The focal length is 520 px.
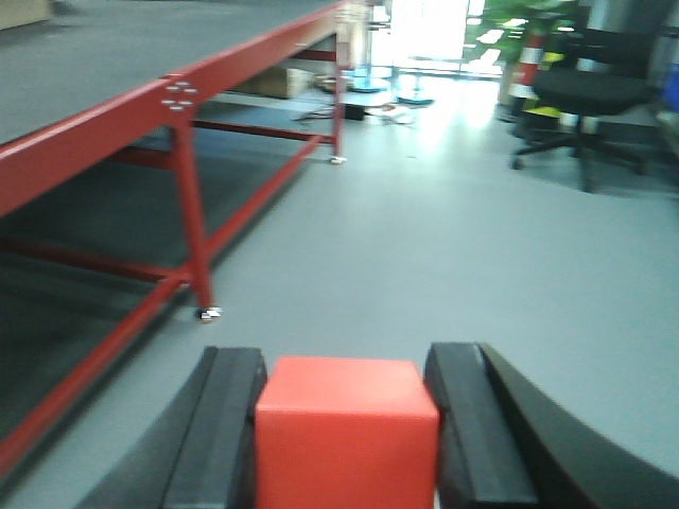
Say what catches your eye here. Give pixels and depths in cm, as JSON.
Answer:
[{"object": "table", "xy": [97, 132], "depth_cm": 106.0}]

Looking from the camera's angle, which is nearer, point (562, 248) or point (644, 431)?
point (644, 431)

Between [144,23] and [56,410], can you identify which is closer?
[56,410]

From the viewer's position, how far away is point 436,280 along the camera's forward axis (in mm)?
1864

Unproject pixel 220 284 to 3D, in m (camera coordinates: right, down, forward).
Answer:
(-0.424, 0.168, 1.854)

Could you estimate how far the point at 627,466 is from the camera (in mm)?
72

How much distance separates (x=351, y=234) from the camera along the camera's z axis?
6.970 feet

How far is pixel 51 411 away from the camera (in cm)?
125.8

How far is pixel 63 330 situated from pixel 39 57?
2.682ft

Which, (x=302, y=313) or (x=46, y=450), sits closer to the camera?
(x=46, y=450)

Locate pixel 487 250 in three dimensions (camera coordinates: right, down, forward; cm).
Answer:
(56.5, 5.2, 202.6)

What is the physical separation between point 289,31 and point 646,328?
1531mm

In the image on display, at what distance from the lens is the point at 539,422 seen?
0.083 metres

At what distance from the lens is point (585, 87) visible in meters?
2.356

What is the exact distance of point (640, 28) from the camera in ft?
8.557

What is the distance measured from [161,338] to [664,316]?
1.603m

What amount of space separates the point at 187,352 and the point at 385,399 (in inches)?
62.52

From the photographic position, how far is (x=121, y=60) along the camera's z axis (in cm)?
137.8
